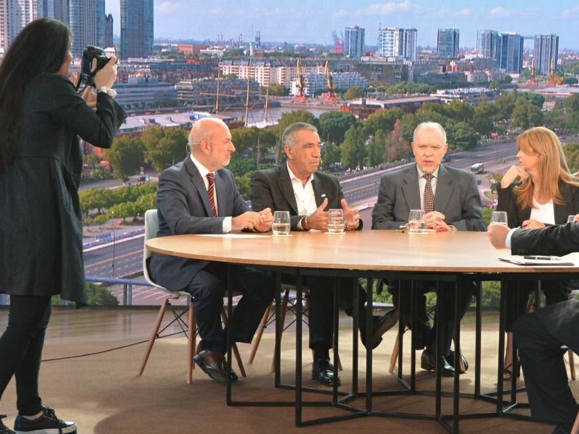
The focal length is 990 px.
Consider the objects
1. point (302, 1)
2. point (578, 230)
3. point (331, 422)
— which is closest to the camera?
point (578, 230)

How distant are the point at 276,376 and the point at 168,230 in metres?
0.94

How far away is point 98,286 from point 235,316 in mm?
3007

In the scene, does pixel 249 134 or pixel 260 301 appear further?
pixel 249 134

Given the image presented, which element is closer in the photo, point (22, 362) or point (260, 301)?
point (22, 362)

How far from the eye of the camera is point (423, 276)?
3872mm

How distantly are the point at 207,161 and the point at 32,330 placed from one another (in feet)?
5.55

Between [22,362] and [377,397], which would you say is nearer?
[22,362]

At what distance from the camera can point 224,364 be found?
201 inches

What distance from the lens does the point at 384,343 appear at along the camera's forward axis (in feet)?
20.5

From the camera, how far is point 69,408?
4.55 meters

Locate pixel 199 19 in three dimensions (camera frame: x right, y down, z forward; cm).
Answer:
(-74, -162, 816)

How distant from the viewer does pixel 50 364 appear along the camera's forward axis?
18.1 feet

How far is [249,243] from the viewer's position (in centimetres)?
450

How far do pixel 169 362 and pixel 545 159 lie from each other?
2337 mm

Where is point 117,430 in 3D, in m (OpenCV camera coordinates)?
(-0.72, 0.89, 4.16)

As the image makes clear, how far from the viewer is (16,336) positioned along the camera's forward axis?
12.2 feet

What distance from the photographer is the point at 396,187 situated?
5441 mm

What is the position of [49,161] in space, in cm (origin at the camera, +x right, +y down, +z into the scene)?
(-89, -21, 372)

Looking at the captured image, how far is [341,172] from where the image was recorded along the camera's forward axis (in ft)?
26.9

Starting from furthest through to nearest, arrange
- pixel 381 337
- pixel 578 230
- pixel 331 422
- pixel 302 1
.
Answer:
pixel 302 1 → pixel 381 337 → pixel 331 422 → pixel 578 230

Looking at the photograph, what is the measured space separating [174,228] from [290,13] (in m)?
3.56

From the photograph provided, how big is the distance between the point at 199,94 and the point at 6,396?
4167 mm
